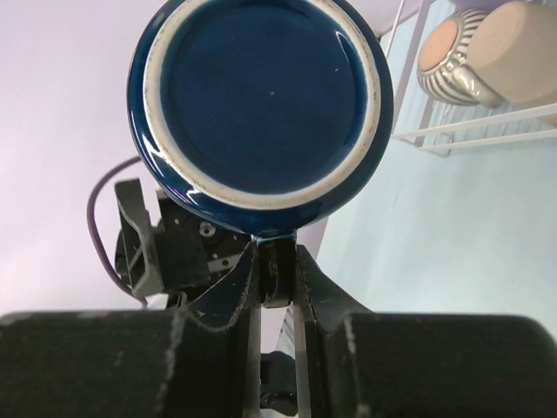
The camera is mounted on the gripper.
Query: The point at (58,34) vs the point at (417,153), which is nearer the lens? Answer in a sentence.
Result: Weighing the point at (58,34) against the point at (417,153) for camera distance, the nearer is the point at (417,153).
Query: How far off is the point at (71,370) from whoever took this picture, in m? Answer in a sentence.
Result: Along the camera's viewing axis, the point at (71,370) is 0.031 m out.
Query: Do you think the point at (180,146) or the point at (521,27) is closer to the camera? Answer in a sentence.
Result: The point at (180,146) and the point at (521,27) differ in depth, and the closer of them is the point at (180,146).
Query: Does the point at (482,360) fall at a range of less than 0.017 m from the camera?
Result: no
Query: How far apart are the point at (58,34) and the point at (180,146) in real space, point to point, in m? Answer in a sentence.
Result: Taking depth into account, the point at (58,34) and the point at (180,146) are 0.801 m apart.
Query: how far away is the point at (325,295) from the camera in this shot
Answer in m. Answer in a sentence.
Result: Judging by eye, the point at (325,295) is 0.087 m from the camera.
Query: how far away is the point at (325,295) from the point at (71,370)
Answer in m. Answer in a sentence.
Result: A string stretched from the point at (71,370) to the point at (325,295) would measure 0.064 m.
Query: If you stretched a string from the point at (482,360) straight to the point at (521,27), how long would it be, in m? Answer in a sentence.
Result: From the point at (482,360) to the point at (521,27) it is 0.311 m.
